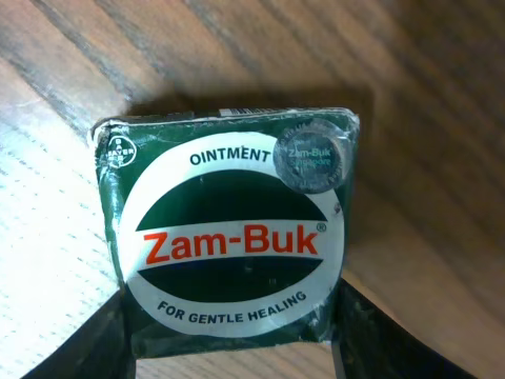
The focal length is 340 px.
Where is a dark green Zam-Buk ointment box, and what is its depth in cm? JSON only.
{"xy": [226, 183], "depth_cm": 8.0}
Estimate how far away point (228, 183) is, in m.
0.080
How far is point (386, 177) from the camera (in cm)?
10.7
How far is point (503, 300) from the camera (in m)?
0.120
